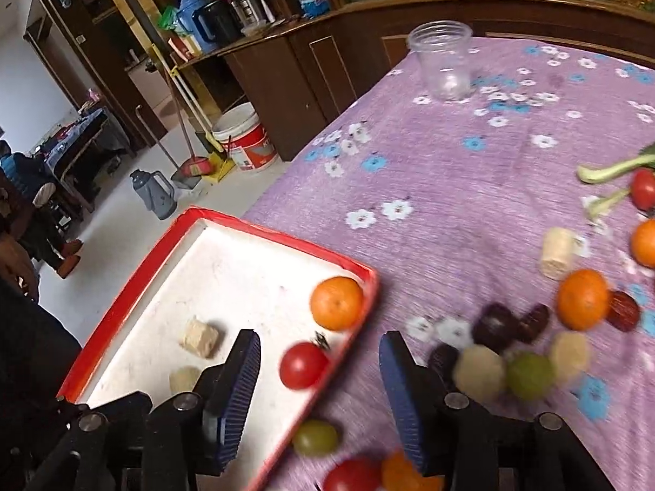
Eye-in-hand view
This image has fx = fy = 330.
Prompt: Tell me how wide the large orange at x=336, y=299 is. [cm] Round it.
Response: 3 cm

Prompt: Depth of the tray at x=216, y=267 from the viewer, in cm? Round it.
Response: 29 cm

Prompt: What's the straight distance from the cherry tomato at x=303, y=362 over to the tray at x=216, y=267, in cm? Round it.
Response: 14 cm

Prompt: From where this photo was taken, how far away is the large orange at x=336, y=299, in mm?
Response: 204 mm

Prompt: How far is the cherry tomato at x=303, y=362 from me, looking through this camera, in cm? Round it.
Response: 19 cm

